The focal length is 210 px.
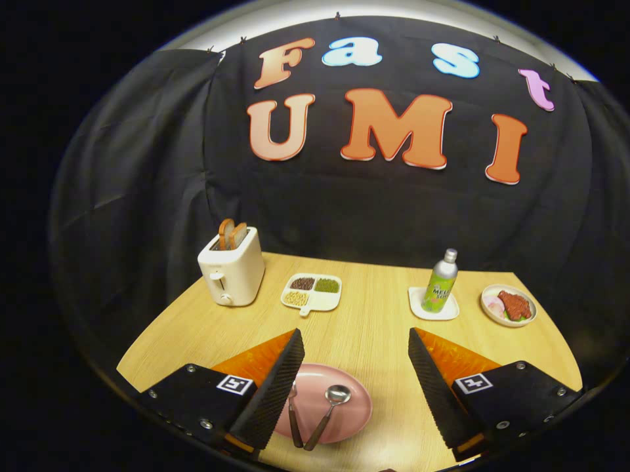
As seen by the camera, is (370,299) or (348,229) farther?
(348,229)

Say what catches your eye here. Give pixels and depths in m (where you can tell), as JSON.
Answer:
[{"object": "light wooden table", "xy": [373, 334], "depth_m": 0.418}, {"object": "metal spoon", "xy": [329, 410]}, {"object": "fork", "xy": [293, 416]}]

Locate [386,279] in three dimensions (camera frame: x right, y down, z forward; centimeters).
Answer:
(22.0, 15.6, 62.7)

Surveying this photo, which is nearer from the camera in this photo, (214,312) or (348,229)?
(214,312)

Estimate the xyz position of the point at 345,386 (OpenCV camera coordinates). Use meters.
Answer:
(0.037, 0.299, 0.283)

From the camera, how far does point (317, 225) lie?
0.831m

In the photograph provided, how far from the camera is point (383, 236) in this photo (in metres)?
0.756

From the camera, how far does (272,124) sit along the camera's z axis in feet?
2.272

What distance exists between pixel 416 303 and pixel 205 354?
546 mm

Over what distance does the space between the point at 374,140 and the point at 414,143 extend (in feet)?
0.423

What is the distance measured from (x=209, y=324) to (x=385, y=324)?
44.0cm

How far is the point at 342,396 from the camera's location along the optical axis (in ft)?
0.802

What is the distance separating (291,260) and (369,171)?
1.478 ft

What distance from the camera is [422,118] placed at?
516 mm

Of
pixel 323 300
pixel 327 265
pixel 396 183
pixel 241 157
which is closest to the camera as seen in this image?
pixel 323 300

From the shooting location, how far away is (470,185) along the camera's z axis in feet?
1.839

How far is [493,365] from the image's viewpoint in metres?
0.058

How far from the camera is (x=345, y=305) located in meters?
0.526
